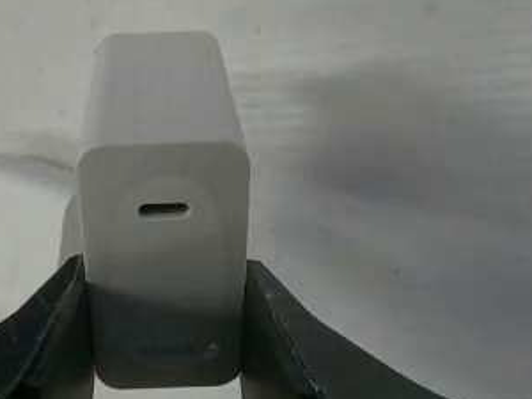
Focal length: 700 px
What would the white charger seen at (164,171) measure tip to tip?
Roughly 7.2 centimetres.
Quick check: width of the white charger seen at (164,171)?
Roughly 2.7 centimetres.
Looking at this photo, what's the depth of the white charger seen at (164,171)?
Around 11.0 centimetres.
